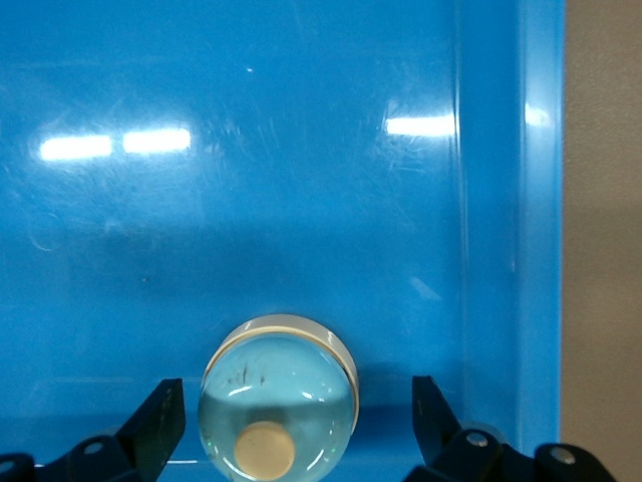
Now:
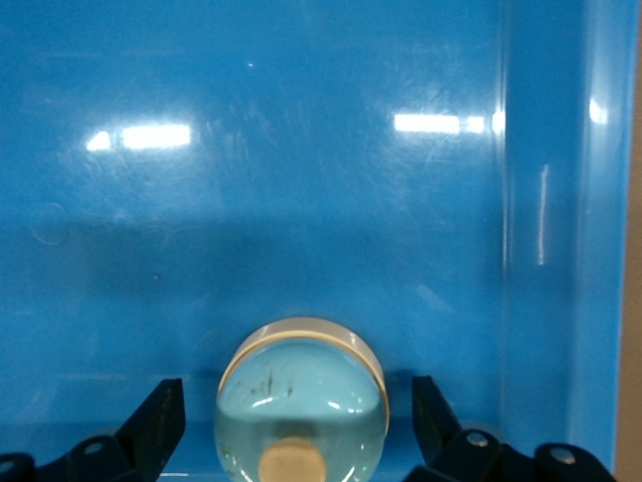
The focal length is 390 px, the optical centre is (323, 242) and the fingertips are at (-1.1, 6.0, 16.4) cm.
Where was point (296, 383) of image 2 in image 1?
[268, 373]
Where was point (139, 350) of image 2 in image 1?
[129, 348]
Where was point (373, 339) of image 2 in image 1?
[346, 334]
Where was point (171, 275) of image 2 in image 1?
[158, 278]
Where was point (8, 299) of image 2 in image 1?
[9, 302]
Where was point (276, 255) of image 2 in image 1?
[254, 258]
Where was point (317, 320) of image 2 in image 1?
[293, 317]
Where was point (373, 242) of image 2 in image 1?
[343, 245]
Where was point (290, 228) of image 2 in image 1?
[266, 233]
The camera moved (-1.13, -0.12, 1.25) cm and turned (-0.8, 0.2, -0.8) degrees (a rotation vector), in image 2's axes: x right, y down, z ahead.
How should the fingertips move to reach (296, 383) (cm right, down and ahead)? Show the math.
Match in image 1: (268, 373)
Lens distortion: small
With the camera's turn undone = (268, 373) rotated by (0.8, -0.2, 0.8) degrees = (265, 366)
Disparity in x = 265 − 296 = -31 px
Pixels from centre = 265 − 323 = -58 px
Depth = (focal length × move right − pixels from centre × move ahead) / disparity = (390 × (-1.13) − (-58) × 1.25) / (-31) = (-440.7 − (-72.5)) / (-31) = -368.2 / (-31) = 11.9 cm
Right of the camera = (x − centre x) × depth / focal length = (296 − 323) × 11.9 / 390 = -0.8 cm
Down from the camera = (y − centre y) × depth / focal length = (383 − 242) × 11.9 / 390 = 4.3 cm
From the fingertips = (right, down, depth) − fingertips = (-0.8, 4.3, 11.9) − (-1.1, 6.0, 16.4) = (0.3, -1.7, -4.5) cm
If I closed now, would that point be between the fingertips? no
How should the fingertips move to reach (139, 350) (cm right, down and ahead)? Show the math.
Match in image 1: (129, 348)
Lens distortion: small, but the shift is too small to rely on once the turn is undone
Depth by eye ≈ 15.5 cm
Right of the camera = (x − centre x) × depth / focal length = (139 − 323) × 15.5 / 390 = -7.3 cm
Down from the camera = (y − centre y) × depth / focal length = (350 − 242) × 15.5 / 390 = 4.3 cm
From the fingertips = (right, down, depth) − fingertips = (-7.3, 4.3, 15.5) − (-1.1, 6.0, 16.4) = (-6.2, -1.7, -0.9) cm
If I closed now, would that point be between the fingertips? no
